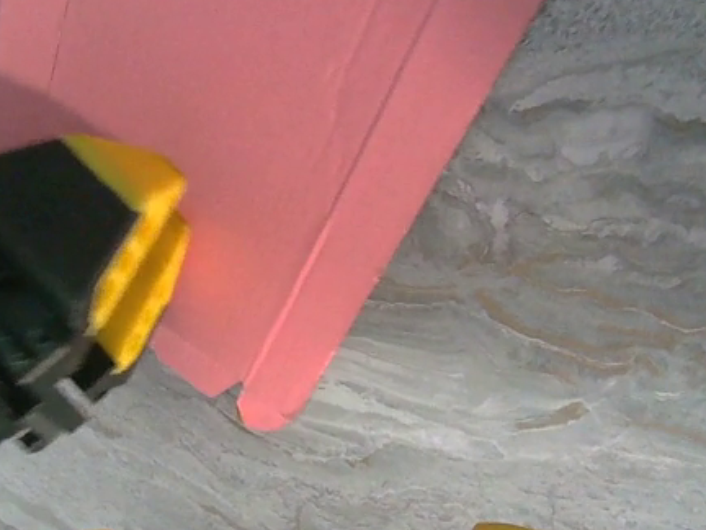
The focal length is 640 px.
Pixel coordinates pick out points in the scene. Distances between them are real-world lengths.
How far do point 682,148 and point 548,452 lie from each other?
0.348 feet

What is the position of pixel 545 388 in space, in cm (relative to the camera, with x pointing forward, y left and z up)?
(22.0, -6.5, -4.2)

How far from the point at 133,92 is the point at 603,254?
187 millimetres

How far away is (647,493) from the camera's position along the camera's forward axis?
213 millimetres

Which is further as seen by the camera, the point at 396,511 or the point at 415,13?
the point at 396,511

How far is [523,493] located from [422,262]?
91mm

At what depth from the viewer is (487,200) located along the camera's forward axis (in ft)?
0.708

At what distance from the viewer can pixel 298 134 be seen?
0.230 metres

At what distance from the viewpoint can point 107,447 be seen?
33.3 cm

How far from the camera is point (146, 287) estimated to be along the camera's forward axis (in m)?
0.233

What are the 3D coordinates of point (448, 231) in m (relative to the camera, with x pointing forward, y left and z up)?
(0.224, -0.032, 0.011)

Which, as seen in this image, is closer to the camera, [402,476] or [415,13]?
[415,13]

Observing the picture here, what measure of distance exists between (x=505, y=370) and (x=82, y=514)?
0.277 meters

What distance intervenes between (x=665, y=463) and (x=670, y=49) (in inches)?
4.88

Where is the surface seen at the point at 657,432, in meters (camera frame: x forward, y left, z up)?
(0.208, -0.096, -0.053)

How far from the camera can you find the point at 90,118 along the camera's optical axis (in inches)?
10.70

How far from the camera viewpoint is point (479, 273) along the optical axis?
0.728ft

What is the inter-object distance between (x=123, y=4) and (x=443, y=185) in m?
0.145

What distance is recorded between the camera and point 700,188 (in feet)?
0.622

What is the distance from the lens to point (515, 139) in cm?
20.8

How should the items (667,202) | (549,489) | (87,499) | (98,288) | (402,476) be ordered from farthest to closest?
1. (87,499)
2. (402,476)
3. (549,489)
4. (667,202)
5. (98,288)

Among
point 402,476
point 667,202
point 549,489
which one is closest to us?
point 667,202
